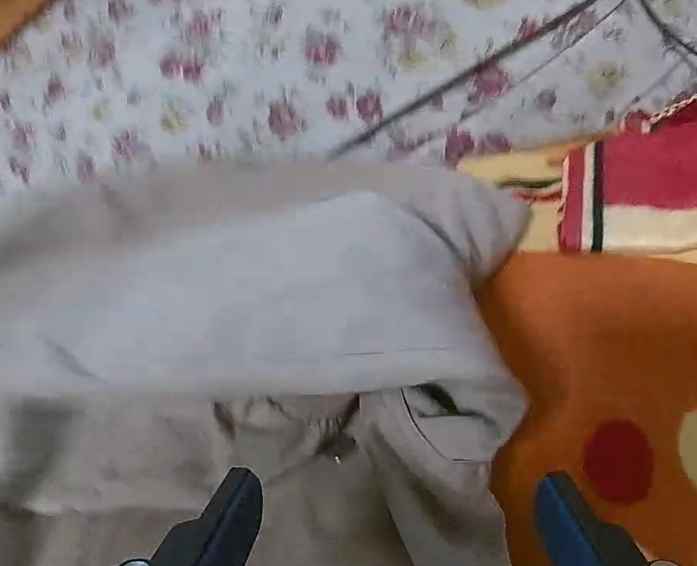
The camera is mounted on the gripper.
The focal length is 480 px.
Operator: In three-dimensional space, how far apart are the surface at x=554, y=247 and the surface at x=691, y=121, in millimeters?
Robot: about 128 mm
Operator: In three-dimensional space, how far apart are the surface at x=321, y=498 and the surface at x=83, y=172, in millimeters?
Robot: about 399 mm
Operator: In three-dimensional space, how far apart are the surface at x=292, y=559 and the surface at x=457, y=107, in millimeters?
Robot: about 290 mm
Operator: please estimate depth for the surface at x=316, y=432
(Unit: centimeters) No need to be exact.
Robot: about 20 cm
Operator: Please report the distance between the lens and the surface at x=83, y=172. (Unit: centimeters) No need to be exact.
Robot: about 42 cm
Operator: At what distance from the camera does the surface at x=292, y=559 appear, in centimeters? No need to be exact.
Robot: about 16 cm
